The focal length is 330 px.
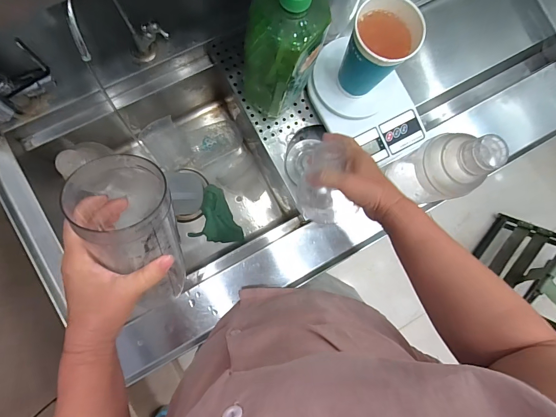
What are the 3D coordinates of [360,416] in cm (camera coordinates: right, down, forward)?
(4.5, 11.2, 18.0)

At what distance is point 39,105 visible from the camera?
52.6cm

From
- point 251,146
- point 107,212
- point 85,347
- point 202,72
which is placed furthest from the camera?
point 251,146

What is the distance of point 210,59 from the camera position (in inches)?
23.73

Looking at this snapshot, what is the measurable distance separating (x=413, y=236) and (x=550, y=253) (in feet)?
3.739

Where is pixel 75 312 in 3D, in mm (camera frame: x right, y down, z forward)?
(-185, 95, 305)

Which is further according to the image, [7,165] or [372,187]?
[7,165]

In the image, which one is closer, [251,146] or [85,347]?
[85,347]

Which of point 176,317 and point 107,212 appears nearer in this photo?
point 107,212

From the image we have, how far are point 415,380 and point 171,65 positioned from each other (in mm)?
587

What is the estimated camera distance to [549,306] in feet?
3.287

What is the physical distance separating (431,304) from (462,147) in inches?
7.52

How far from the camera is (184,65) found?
1.946 ft

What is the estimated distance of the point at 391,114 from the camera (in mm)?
554

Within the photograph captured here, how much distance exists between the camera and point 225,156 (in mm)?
714

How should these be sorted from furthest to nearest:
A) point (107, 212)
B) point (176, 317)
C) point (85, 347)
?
point (176, 317) → point (107, 212) → point (85, 347)

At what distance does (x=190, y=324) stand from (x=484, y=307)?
15.25 inches

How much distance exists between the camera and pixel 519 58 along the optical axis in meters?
0.667

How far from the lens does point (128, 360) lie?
479mm

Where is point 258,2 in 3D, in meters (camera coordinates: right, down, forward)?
(-0.021, -0.226, 0.365)

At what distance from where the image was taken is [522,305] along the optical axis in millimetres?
309

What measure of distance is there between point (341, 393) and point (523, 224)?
4.545 feet

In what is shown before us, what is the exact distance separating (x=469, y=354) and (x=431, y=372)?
17.8 cm
